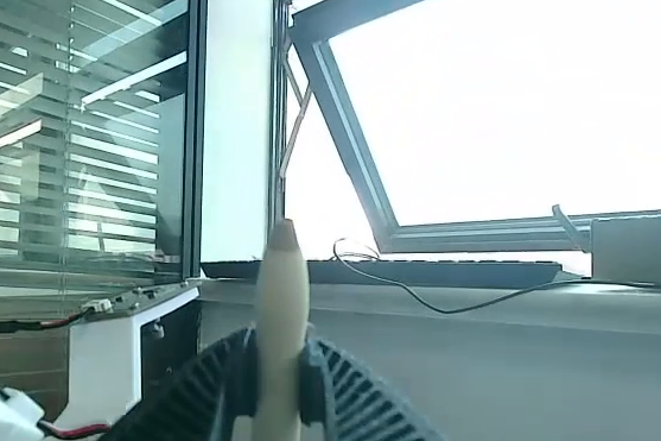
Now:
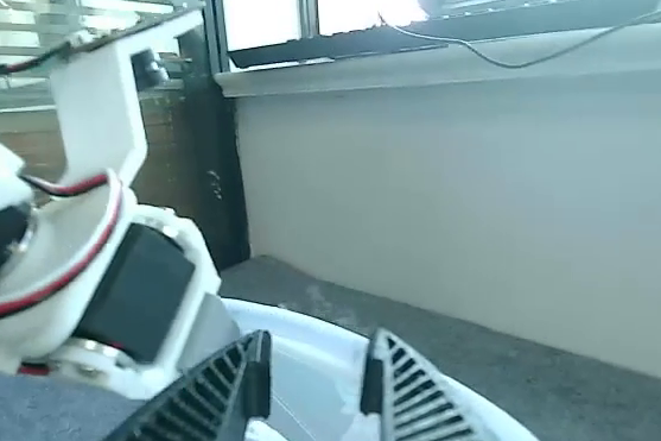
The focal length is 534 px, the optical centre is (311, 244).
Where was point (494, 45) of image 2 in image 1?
[429, 291]
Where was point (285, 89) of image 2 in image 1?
[247, 300]
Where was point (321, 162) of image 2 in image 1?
hidden
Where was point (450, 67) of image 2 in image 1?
[393, 302]
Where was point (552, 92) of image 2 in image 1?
[478, 334]
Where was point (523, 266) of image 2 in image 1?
out of view
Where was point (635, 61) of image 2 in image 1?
[542, 320]
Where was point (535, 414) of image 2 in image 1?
out of view
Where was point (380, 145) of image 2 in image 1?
hidden
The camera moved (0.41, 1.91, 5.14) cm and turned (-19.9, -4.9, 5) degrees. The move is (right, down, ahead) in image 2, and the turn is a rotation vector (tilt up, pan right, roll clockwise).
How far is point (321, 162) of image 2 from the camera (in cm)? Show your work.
Same point in image 1: hidden, so can't triangulate
Depth by eye ≈ 67.1 cm
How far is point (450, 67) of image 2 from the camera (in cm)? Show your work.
Same point in image 1: (393, 302)
Lens distortion: small
With the camera's turn undone = (393, 302) rotated by (19.9, 4.9, -5) degrees = (440, 103)
Disparity in y = 103 − 67 = 36 px
Pixels from centre = 103 − 244 = -141 px
Depth = (focal length × move down − pixels from centre × move ahead) / disparity = (534 × 1.91 − (-141) × 5.14) / 36 = (1019.94 − (-724.74)) / 36 = 1744.68 / 36 = 48.5 cm
